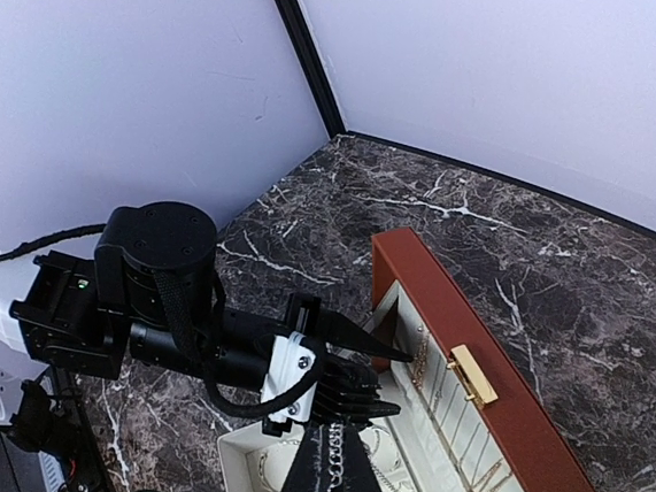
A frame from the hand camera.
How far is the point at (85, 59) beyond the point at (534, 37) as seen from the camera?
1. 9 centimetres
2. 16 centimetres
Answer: 1
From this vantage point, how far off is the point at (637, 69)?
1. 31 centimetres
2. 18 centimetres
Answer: 1
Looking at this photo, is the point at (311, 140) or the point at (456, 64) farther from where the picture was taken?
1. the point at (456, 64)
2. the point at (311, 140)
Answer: 2
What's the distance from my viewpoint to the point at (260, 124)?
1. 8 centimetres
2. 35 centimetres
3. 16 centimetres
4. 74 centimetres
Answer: 4
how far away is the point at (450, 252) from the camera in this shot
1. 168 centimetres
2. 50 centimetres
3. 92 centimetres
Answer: 2
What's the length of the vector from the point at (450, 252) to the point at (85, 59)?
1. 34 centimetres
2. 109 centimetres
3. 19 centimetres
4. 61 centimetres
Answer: 4
